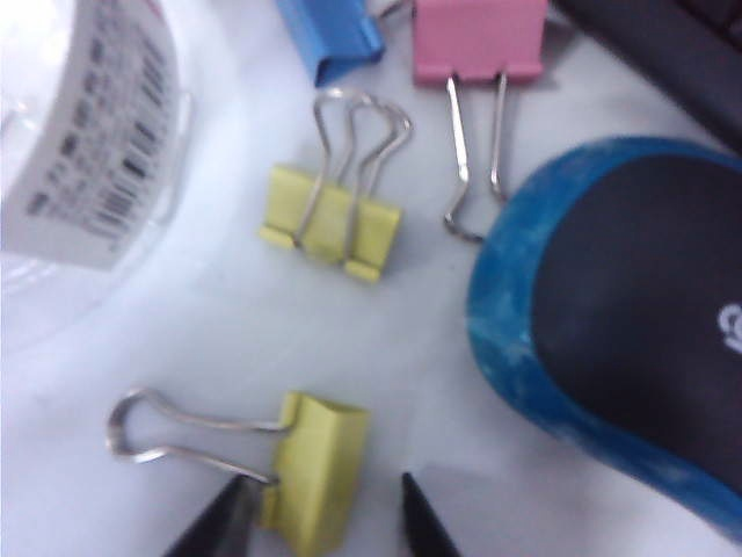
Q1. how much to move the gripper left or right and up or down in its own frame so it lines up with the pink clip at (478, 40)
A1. right by 1.1 in / up by 2.6 in

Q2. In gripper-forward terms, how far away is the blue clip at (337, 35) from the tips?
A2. ~2.0 in

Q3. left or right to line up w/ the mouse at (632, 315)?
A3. right

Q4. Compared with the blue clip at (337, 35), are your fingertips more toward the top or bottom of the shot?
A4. bottom

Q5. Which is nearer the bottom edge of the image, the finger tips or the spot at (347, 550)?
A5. the spot at (347, 550)

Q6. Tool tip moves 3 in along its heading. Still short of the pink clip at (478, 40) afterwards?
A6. no

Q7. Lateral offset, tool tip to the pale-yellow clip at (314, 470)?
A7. left by 0.1 in

